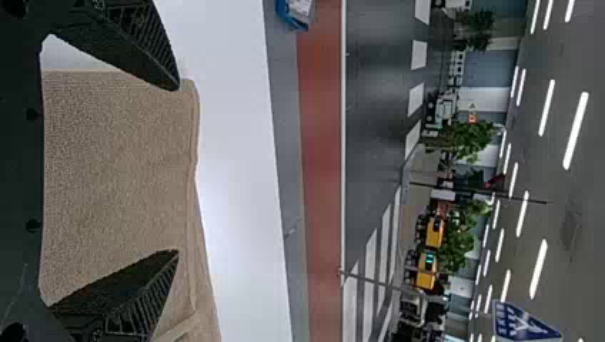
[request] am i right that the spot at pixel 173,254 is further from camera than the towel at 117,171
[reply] no
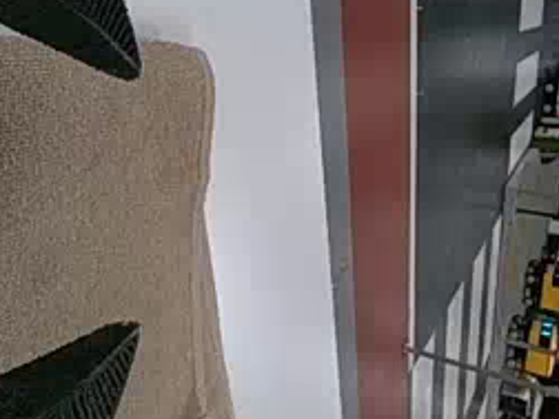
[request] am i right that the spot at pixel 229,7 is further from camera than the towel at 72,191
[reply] yes
